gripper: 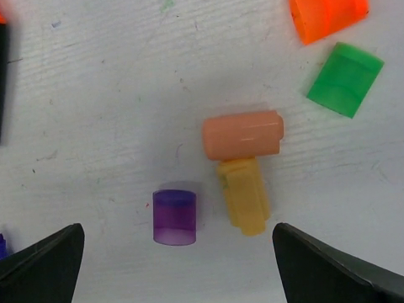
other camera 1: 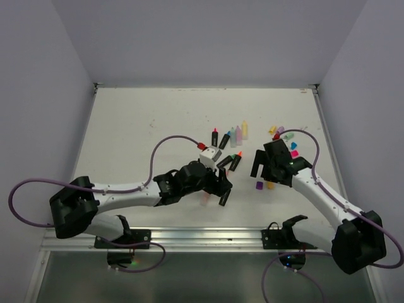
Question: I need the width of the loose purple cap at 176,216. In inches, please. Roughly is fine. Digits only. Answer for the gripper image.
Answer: 1

